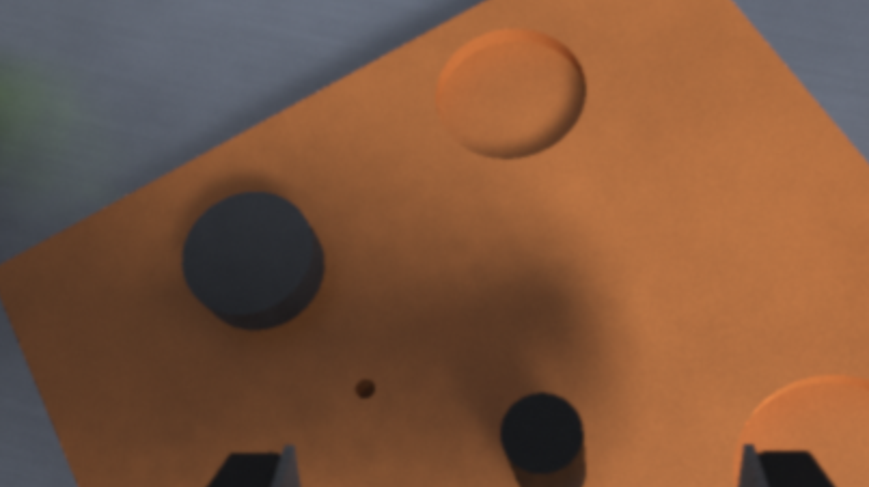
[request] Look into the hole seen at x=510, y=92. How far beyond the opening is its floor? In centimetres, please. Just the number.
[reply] 0.5
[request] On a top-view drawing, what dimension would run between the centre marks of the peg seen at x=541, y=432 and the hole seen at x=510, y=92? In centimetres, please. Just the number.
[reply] 8.4
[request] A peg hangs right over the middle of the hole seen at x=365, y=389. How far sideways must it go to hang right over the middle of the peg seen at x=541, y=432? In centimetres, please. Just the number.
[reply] 4.0
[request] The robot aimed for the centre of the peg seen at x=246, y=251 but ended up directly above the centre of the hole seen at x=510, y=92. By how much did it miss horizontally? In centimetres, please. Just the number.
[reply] 6.6
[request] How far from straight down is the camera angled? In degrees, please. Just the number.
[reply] 26
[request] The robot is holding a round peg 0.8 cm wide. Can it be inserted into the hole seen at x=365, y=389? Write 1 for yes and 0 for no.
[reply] 0
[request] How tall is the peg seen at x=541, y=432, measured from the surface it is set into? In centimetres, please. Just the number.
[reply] 3.1
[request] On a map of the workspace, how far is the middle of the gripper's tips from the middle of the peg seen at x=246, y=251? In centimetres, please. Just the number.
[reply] 7.9
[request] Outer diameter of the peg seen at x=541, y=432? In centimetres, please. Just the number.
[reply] 1.3
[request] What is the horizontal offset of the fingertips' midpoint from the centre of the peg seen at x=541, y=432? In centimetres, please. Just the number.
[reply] 1.2
